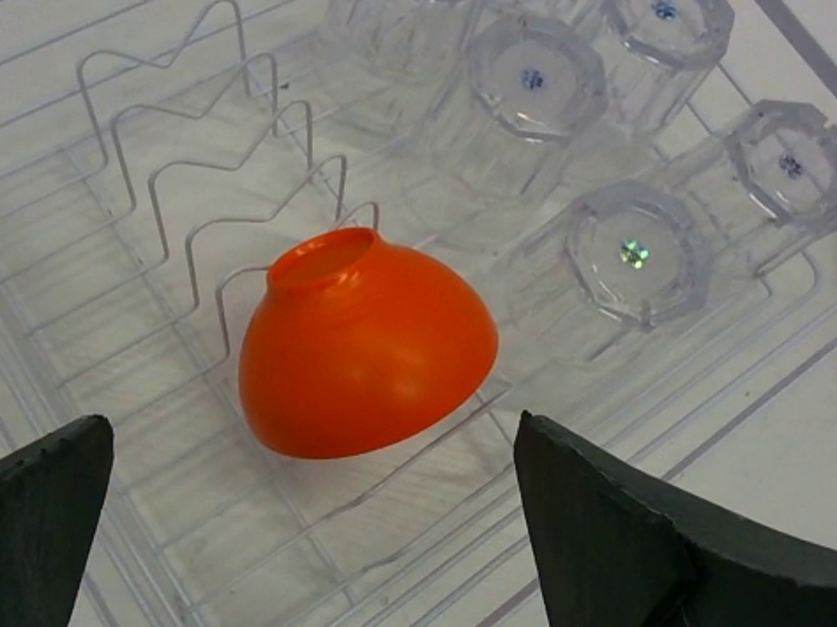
**Question:** To push the dish rack near (83,191) off the farther of the photo's left and right edges, which side of it do I poke, left or right?
[A] right
[B] left
**Answer:** B

**Question:** Does moving the dish rack near (83,191) to the image centre require increasing its x-coordinate?
[A] no
[B] yes
**Answer:** B

